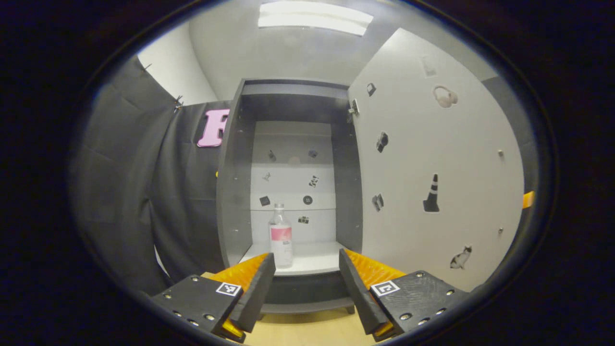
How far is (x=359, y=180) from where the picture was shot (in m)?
0.46

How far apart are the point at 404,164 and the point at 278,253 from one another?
1.295 ft

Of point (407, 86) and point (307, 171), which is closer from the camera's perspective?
point (407, 86)

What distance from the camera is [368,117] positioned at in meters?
0.37

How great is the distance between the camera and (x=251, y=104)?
529mm

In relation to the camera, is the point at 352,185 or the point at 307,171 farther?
the point at 307,171

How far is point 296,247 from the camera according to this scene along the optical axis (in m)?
0.59

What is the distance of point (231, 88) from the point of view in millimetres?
2205

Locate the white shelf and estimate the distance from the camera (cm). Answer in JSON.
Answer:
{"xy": [312, 262], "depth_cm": 42.4}

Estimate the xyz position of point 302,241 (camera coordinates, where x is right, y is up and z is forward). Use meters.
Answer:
(-0.016, -0.347, 0.642)

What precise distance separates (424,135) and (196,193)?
109.5cm

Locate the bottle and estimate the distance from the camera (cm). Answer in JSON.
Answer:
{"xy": [281, 235], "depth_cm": 37.6}

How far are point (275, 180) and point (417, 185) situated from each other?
0.59 metres

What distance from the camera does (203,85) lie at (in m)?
1.76

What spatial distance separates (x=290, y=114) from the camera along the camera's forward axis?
66.6 centimetres

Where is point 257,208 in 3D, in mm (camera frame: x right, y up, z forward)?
(-220, -173, 655)

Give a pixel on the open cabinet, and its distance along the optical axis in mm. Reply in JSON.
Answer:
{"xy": [288, 192], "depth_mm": 689}

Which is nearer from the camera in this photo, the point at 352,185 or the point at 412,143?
the point at 412,143

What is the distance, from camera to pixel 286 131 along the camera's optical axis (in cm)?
76.0

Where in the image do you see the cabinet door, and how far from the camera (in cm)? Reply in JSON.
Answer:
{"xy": [432, 168], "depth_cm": 17.5}

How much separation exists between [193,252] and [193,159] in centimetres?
72.0
